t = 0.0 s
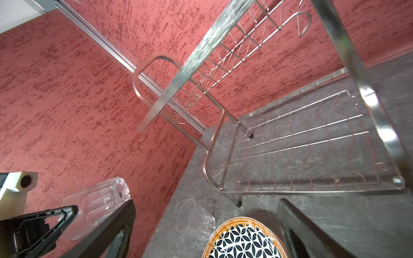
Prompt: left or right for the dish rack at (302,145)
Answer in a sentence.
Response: To reach the dish rack at (302,145), the hand has to go right.

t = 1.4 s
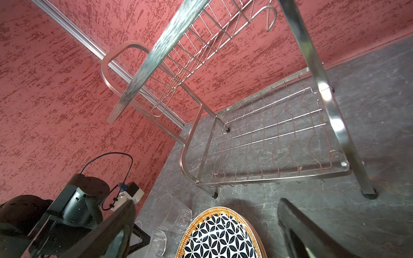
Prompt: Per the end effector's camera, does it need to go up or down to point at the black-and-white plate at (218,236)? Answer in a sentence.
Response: In my own camera frame, to point at the black-and-white plate at (218,236) I have to go down.

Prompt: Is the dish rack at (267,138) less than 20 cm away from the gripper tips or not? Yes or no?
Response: No

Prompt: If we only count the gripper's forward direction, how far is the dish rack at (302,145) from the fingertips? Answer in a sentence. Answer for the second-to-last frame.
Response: Only counting the approach direction, the dish rack at (302,145) is forward of the fingertip plane by 24.4 cm.

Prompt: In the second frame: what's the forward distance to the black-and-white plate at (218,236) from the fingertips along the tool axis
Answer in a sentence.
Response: Depth-wise, along the approach, the black-and-white plate at (218,236) lies in front of the fingers by 11.9 cm.

